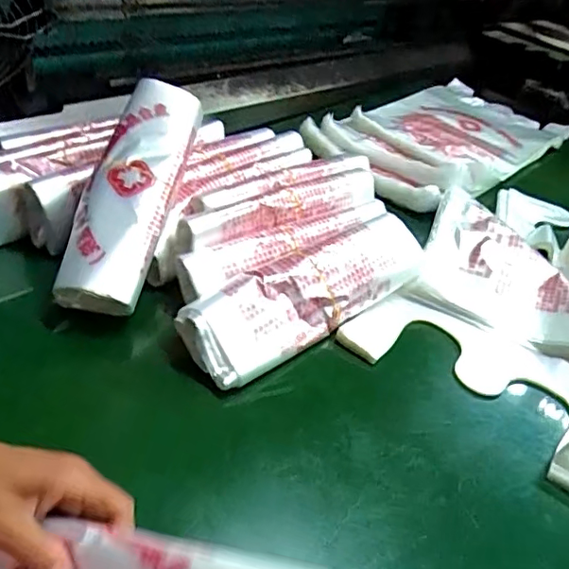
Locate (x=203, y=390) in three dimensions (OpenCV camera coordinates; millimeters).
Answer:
(-78, 102, 526)

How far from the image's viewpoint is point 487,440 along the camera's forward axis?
52.8 cm

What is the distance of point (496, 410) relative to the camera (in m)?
0.560

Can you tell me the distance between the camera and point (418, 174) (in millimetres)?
934

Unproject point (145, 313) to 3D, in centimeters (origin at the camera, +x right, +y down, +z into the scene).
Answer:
(-15.4, 3.2, 60.6)

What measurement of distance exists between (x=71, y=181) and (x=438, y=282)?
0.448m

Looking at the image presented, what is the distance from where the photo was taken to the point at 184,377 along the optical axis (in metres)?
0.535

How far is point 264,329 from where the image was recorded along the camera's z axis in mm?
552

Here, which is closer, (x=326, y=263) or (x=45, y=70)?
(x=326, y=263)

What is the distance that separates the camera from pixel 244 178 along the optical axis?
0.697 metres

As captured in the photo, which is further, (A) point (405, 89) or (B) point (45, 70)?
(A) point (405, 89)

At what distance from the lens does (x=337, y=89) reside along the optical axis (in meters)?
1.094

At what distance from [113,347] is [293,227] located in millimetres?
250

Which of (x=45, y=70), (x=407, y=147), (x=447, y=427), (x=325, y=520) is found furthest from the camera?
(x=407, y=147)

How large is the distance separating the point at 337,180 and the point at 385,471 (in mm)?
398

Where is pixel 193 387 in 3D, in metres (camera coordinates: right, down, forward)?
(-0.088, 0.100, 0.528)

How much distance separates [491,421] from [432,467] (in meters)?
0.092

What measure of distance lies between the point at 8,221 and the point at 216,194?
238 mm

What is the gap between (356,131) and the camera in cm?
101.1

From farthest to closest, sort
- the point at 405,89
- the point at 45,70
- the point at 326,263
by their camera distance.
the point at 405,89
the point at 45,70
the point at 326,263

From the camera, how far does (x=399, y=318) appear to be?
0.653 metres

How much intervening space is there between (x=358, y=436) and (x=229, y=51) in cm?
71.8

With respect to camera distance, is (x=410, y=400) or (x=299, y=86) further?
(x=299, y=86)
